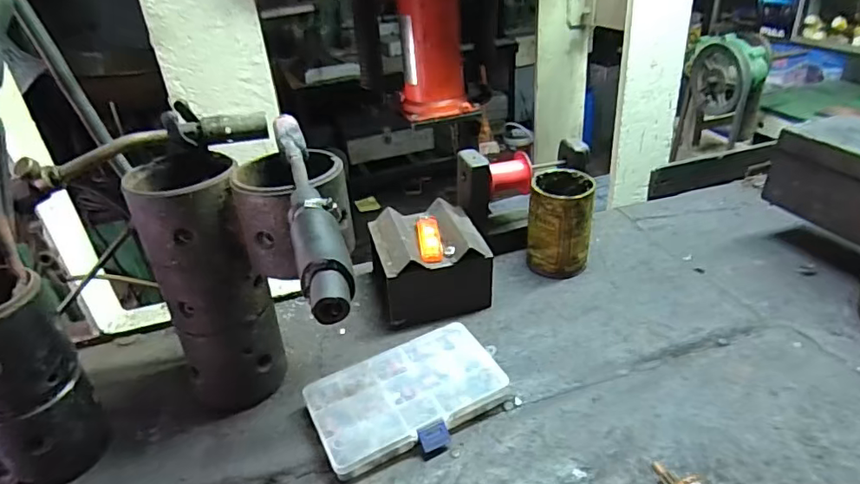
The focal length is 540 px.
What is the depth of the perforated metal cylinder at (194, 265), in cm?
49.9
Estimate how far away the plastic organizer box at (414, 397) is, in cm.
50.5
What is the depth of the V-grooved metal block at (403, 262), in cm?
63.8
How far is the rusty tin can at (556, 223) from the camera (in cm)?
66.8
